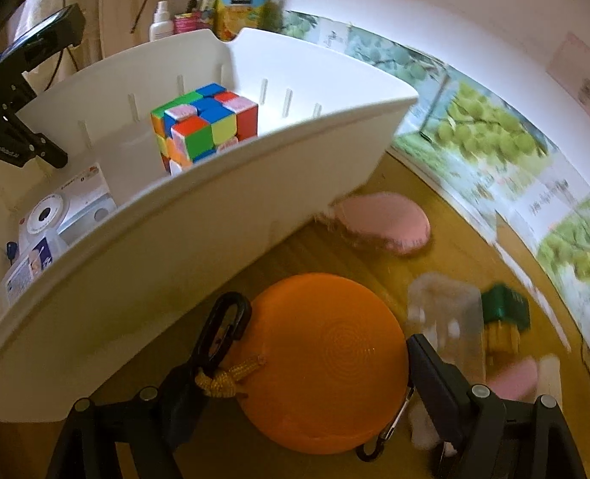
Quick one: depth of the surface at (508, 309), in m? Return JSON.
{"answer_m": 0.118}
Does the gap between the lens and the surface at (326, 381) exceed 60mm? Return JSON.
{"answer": true}
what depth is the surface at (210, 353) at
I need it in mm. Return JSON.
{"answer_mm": 91}
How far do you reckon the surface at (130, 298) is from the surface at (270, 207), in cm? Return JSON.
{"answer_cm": 7.2}
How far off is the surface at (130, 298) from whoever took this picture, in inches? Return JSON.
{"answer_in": 3.3}
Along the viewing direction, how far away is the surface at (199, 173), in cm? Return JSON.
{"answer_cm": 7.2}
